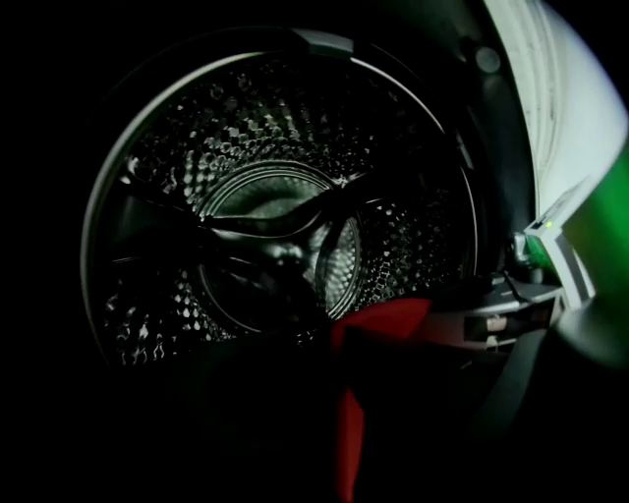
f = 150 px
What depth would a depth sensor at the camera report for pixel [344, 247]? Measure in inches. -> ~19 in.
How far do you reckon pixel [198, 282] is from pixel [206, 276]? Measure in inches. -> ~1 in.
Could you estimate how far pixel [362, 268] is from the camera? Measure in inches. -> ~19 in.
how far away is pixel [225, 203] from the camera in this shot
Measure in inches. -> ~13 in.
